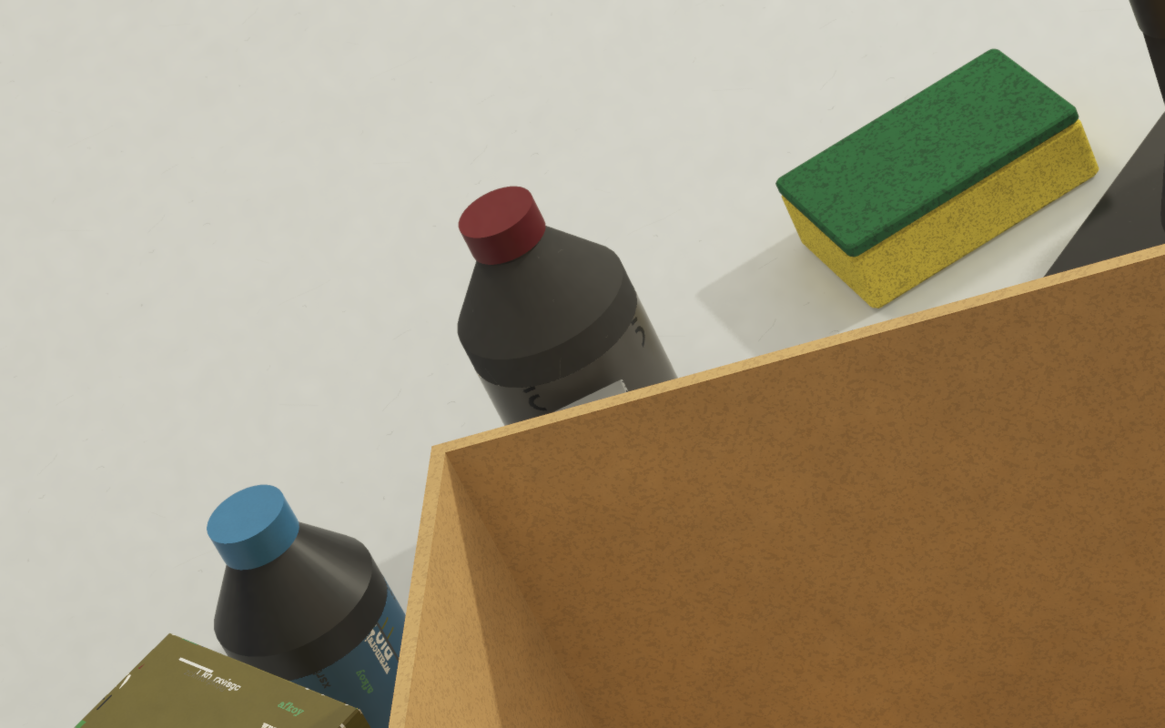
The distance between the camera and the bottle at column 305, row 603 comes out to 128 centimetres.
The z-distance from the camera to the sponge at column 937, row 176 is 146 centimetres.
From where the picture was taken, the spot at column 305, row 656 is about 129 centimetres away.
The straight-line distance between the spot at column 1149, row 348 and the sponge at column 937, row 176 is 40 centimetres.
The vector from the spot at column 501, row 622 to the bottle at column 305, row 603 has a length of 18 centimetres.
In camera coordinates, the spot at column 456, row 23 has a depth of 178 centimetres.
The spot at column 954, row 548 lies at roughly 112 centimetres from the camera.
